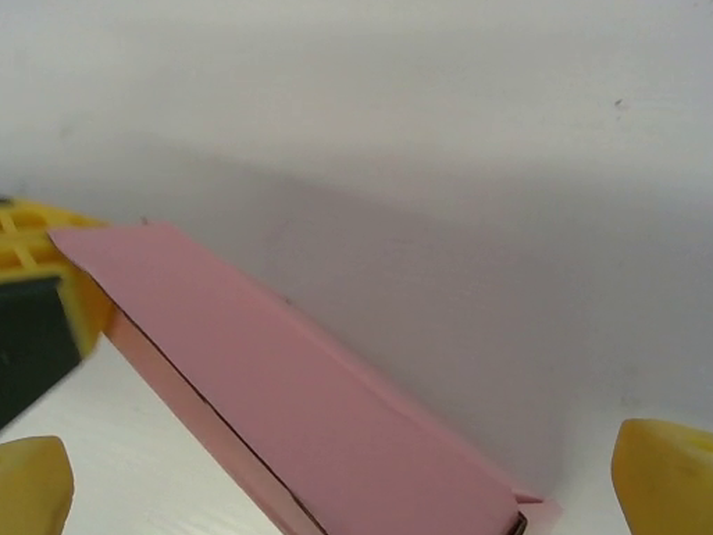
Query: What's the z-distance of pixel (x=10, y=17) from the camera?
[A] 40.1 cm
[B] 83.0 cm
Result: A
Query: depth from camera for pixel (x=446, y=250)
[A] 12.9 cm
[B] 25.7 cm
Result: B
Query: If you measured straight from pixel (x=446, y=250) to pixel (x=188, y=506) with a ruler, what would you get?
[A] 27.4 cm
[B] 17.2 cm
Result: B
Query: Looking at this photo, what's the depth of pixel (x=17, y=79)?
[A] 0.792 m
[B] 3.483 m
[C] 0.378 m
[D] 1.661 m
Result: C
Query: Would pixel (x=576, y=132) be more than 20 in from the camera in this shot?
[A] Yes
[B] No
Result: B
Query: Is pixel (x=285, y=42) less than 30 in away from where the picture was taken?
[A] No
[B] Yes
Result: B
